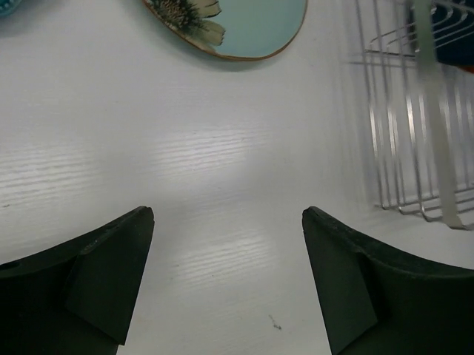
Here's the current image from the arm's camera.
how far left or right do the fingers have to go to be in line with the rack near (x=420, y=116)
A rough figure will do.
It comes to 11 in right.

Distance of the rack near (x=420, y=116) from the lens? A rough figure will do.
Approximately 17 in.

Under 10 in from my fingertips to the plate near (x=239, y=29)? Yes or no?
Yes.

